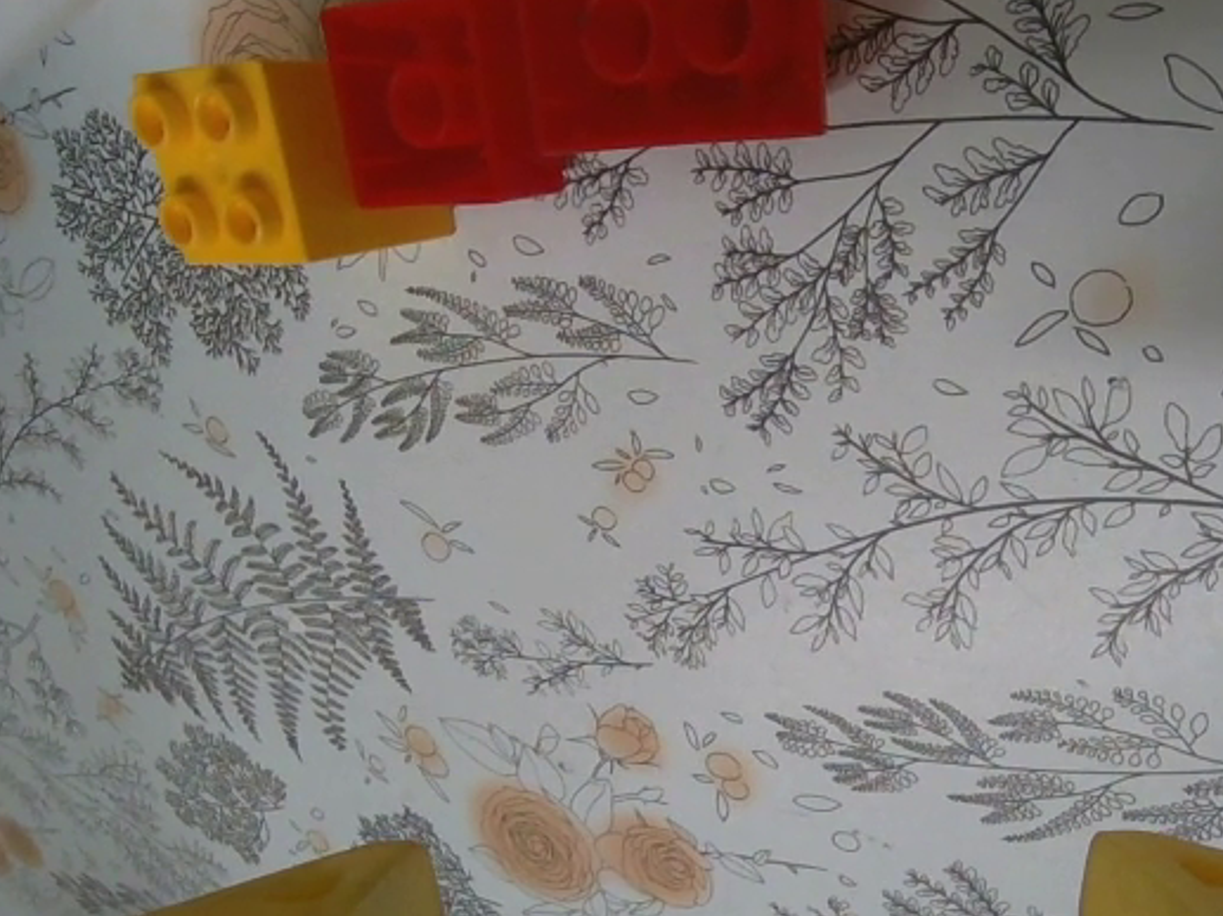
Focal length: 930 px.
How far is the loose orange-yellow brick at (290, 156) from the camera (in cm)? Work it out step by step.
Actual span ≈ 3.1 cm
Edges: (277, 62), (305, 261)
Apparent span = √((305 - 277)² + (261 - 62)²) = 201 px
Depth = focal length · actual span / apparent span = 930 · 3.1 / 201 = 14.3 cm
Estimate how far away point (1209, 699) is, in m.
0.16
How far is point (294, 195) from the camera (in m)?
0.15
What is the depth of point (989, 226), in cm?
14.5
